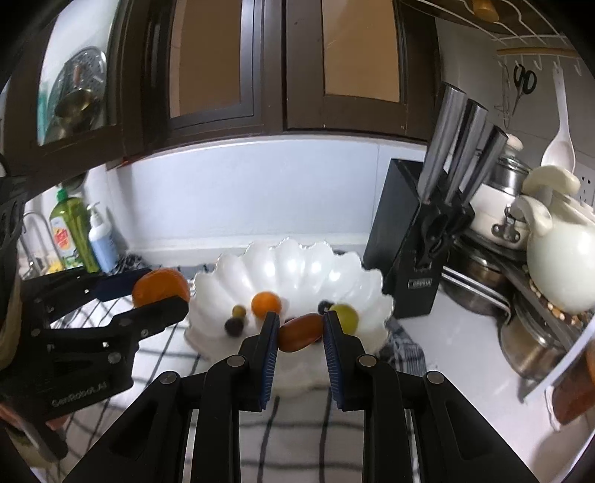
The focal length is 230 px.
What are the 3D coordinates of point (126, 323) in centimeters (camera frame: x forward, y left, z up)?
(9.1, 9.2, -3.6)

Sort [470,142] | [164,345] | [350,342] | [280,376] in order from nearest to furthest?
[350,342], [470,142], [280,376], [164,345]

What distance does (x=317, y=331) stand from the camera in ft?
0.388

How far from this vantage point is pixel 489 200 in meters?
0.268

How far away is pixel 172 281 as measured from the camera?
0.137 meters

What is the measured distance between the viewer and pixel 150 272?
5.58 inches

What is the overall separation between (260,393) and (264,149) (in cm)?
39.1

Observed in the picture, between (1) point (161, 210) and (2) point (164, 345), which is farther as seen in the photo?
(1) point (161, 210)

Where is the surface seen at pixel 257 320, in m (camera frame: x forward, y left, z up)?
(0.331, 0.066, -0.097)

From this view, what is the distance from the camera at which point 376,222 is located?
373 millimetres

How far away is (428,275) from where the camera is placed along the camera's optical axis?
302 mm

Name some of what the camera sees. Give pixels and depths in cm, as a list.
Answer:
- small reddish-brown oval fruit [300,331]: 11.7 cm
- white scalloped bowl [298,268]: 40.9 cm

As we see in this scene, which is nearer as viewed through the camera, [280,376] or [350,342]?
[350,342]

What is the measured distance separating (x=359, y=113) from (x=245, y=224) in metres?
0.334

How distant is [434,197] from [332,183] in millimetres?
221

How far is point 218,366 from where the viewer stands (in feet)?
0.243

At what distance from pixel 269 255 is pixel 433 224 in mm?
277

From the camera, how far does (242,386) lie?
7.0 centimetres
